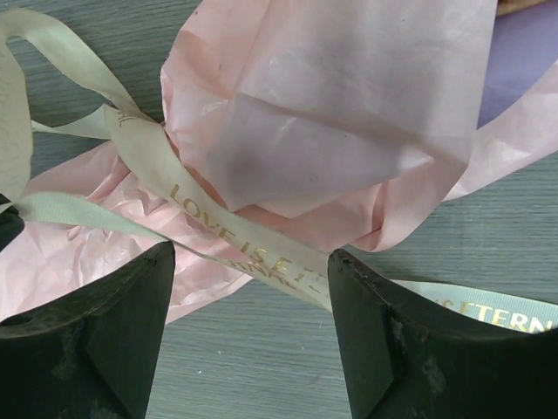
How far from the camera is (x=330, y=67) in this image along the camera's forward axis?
0.364 ft

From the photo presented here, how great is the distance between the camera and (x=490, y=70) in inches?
4.14

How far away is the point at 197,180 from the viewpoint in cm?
15.1

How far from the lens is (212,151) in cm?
13.4

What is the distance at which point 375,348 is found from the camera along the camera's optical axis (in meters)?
0.092

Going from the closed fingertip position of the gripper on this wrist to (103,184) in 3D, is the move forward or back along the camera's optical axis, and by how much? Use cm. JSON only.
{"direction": "forward", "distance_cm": 3.8}

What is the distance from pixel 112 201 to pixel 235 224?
69 millimetres

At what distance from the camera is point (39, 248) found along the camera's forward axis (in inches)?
7.49

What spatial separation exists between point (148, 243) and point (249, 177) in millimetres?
74

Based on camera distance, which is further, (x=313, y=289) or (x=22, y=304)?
(x=22, y=304)

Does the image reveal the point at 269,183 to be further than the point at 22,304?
No

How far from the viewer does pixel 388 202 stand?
16.1cm

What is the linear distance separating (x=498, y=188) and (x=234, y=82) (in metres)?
0.141

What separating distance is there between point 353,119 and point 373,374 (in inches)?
2.90

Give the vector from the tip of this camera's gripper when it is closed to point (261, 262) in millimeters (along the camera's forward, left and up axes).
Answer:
(11, -5, -5)

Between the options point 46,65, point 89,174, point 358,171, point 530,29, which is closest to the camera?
point 530,29

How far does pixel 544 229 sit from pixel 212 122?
17.1 centimetres

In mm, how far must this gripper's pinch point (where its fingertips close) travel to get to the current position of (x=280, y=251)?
15

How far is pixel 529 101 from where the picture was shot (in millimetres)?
140

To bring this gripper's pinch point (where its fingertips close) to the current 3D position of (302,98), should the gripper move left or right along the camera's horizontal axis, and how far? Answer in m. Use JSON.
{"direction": "right", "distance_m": 0.019}

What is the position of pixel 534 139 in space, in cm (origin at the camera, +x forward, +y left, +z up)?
(15.1, -9.8, 2.7)

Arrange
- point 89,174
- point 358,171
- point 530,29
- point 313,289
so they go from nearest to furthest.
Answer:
point 530,29 < point 358,171 < point 313,289 < point 89,174

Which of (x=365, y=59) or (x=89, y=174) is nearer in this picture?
(x=365, y=59)

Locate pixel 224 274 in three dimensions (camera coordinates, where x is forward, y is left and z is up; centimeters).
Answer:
(18.6, 2.7, -3.2)

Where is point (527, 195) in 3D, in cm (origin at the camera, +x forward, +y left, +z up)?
(19.2, -12.2, 0.7)

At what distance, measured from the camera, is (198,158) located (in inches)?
5.53

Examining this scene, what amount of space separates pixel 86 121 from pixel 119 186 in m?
0.078
